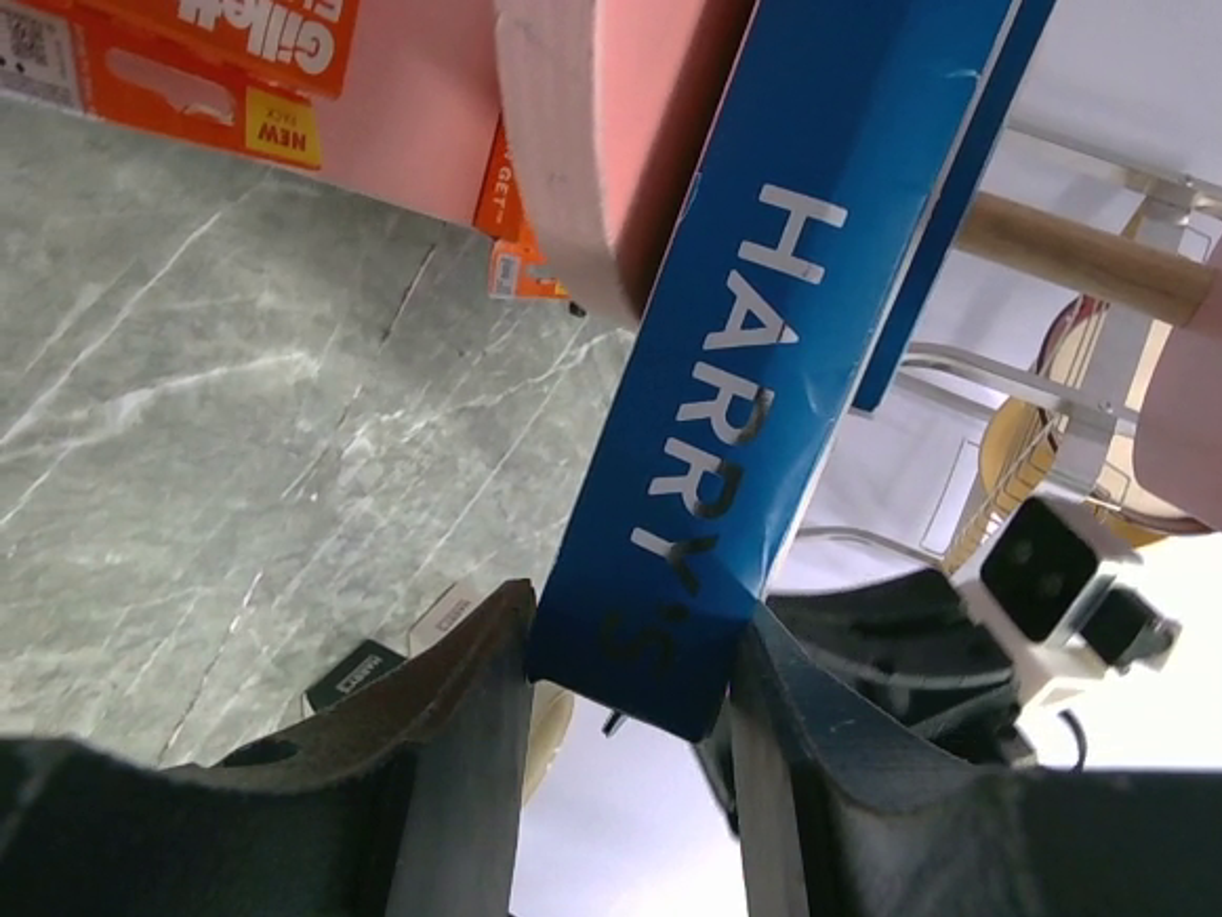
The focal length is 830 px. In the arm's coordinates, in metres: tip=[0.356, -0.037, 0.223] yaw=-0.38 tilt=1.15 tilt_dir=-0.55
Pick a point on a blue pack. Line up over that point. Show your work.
Blue pack: pixel (852, 95)
Where the gripper would land: left of the image
Offset right in the image ≈ 0.056 m
Offset up in the image ≈ 0.069 m
Image right, in the arm's axes = (cos(yaw), sin(yaw)) = (cos(-0.38), sin(-0.38)) = (0.929, -0.371)
Image up, in the arm's axes = (-sin(yaw), cos(yaw)) = (0.371, 0.929)
Move = offset right * image right + offset up * image up = 0.056 * (0.929, -0.371) + 0.069 * (0.371, 0.929) = (0.078, 0.043) m
Goal = tip + move = (0.356, -0.037) + (0.078, 0.043) = (0.434, 0.006) m
Distance to move = sqrt(0.078^2 + 0.043^2) = 0.089 m
Lined up before moving (within 0.02 m)? 0.089 >= 0.02, so no
